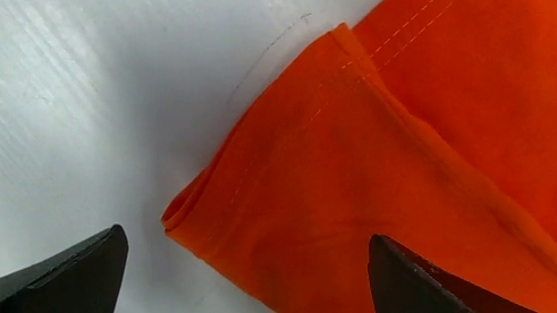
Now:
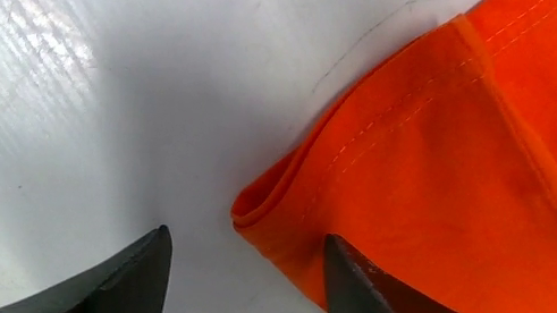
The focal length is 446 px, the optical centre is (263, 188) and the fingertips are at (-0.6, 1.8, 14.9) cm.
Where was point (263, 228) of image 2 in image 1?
[184, 230]
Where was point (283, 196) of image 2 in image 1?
[197, 201]
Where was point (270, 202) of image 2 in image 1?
[186, 207]
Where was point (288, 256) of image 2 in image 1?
[218, 256]
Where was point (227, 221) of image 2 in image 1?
[164, 226]
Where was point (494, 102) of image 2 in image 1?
[379, 100]
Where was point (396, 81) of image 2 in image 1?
[291, 88]
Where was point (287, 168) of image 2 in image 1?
[202, 176]
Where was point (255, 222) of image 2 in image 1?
[177, 226]
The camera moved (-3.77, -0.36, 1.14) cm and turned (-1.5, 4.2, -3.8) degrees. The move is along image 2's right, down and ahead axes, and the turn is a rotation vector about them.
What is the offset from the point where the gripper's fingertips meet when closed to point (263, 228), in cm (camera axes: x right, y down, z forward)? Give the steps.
Same point in image 1: (184, 230)
Lens distortion: small
Without the rotation = (184, 230) rotated by (1.5, -4.2, 3.8) degrees = (148, 212)
Disparity in x = 148 − 263 = -115 px
Pixels from centre = 148 − 263 = -115 px
Depth = (focal length × move right − pixels from centre × move ahead) ÷ disparity = (446 × (-3.77) − (-115) × 1.14) ÷ (-115) = (-1681.42 − (-131.1)) ÷ (-115) = -1550.32 ÷ (-115) = 13.5 cm
Right of the camera = (x − centre x) × depth ÷ focal length = (263 − 263) × 13.5 ÷ 446 = 0.0 cm
Down from the camera = (y − centre y) × depth ÷ focal length = (228 − 188) × 13.5 ÷ 446 = 1.2 cm
Offset = (right, down, depth) − fingertips = (0.0, 1.2, 13.5) − (-0.6, 1.8, 14.9) = (0.6, -0.6, -1.4) cm
Is that point where the fingertips would close? maybe
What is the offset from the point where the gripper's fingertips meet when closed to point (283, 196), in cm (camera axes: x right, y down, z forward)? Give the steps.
Same point in image 1: (197, 201)
Lens distortion: small
Without the rotation = (197, 201) rotated by (1.5, -4.2, 3.8) degrees = (163, 184)
Disparity in x = 163 − 283 = -120 px
Pixels from centre = 163 − 263 = -100 px
Depth = (focal length × move right − pixels from centre × move ahead) ÷ disparity = (446 × (-3.77) − (-100) × 1.14) ÷ (-120) = (-1681.42 − (-114)) ÷ (-120) = -1567.42 ÷ (-120) = 13.1 cm
Right of the camera = (x − centre x) × depth ÷ focal length = (283 − 263) × 13.1 ÷ 446 = 0.6 cm
Down from the camera = (y − centre y) × depth ÷ focal length = (196 − 188) × 13.1 ÷ 446 = 0.2 cm
Offset = (right, down, depth) − fingertips = (0.6, 0.2, 13.1) − (-0.6, 1.8, 14.9) = (1.2, -1.6, -1.8) cm
Is that point where the fingertips would close? no
